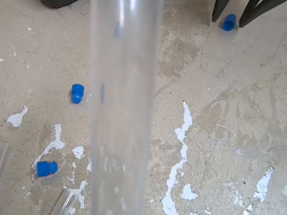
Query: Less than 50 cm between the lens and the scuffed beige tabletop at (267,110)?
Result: Yes.
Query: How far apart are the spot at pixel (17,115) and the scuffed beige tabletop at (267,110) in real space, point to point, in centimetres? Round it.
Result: About 31 cm.
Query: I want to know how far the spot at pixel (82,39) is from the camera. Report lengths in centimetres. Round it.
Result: About 33 cm.
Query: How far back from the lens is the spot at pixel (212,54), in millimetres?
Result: About 325 mm.
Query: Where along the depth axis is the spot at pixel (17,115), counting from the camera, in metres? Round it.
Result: About 0.26 m.
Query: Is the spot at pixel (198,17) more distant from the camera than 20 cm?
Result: Yes.
